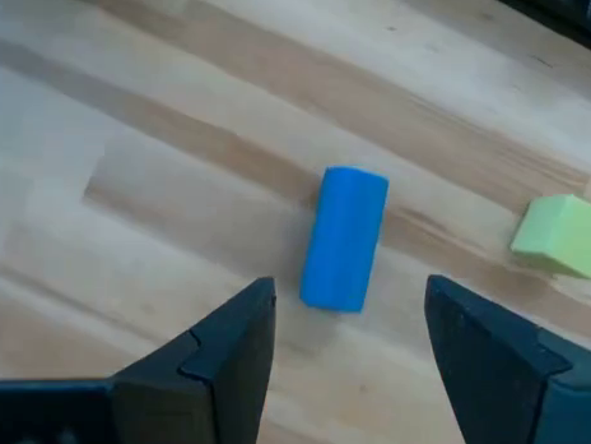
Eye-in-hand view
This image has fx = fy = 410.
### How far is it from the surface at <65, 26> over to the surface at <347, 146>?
Straight line: 6 inches.

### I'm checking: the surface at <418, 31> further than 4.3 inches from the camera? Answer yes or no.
Yes

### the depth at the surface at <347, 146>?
It's 8 inches away.

